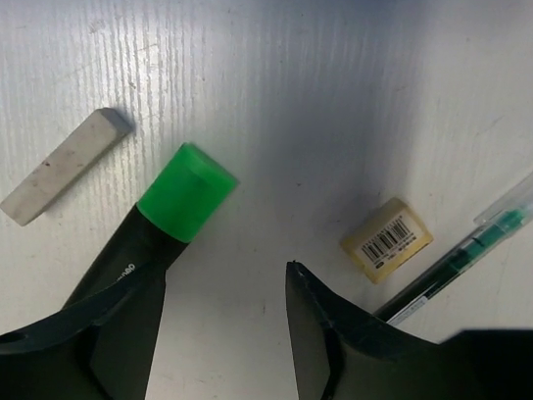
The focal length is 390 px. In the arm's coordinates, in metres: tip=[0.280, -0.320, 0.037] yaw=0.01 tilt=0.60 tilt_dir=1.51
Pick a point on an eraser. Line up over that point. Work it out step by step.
Eraser: pixel (104, 128)
Going straight down, the gripper lands at: (223, 247)
Offset right in the picture ≈ -0.041 m
Offset up in the picture ≈ 0.053 m
Picture right, in the arm's axes = (cos(yaw), sin(yaw)) = (cos(0.01), sin(0.01)) = (1.000, 0.010)
Picture up, in the arm's axes = (-sin(yaw), cos(yaw)) = (-0.010, 1.000)
Move = offset right * picture right + offset up * picture up = -0.041 * (1.000, 0.010) + 0.053 * (-0.010, 1.000) = (-0.042, 0.053) m
Goal = tip + move = (0.280, -0.320) + (-0.042, 0.053) = (0.238, -0.267) m
Distance to move = sqrt((-0.042)^2 + 0.053^2) = 0.068 m
Already lined up (within 0.02 m)? 0.068 >= 0.02, so no
